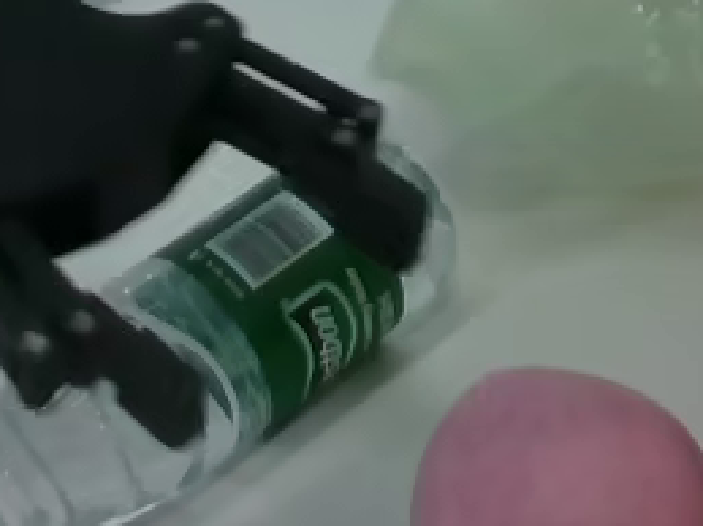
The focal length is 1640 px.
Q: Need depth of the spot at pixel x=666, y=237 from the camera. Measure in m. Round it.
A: 0.50
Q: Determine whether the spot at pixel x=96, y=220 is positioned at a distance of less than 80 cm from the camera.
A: yes
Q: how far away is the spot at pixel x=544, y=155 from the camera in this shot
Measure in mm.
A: 515
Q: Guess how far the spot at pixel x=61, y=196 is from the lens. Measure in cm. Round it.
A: 34
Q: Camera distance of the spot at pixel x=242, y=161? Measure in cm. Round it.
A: 67
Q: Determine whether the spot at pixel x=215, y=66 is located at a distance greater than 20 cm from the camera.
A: yes
